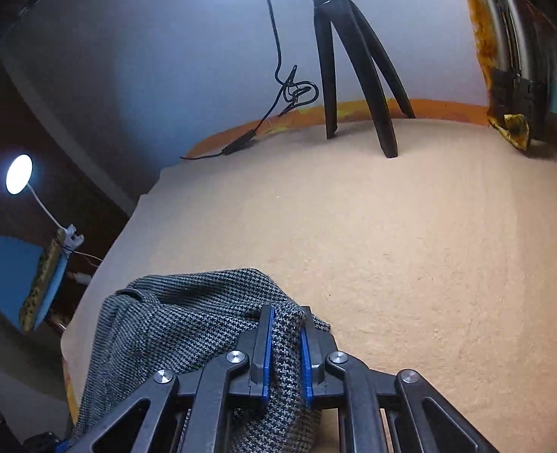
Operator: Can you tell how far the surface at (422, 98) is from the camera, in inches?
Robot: ~9.5in
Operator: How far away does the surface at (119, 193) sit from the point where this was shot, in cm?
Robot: ~125.1cm
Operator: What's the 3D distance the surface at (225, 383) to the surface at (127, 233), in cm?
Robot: ~42.9cm
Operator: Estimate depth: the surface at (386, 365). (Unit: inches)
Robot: ~3.7in
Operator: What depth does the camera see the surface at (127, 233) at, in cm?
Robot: ~38.6cm
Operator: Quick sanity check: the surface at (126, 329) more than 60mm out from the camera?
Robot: Yep
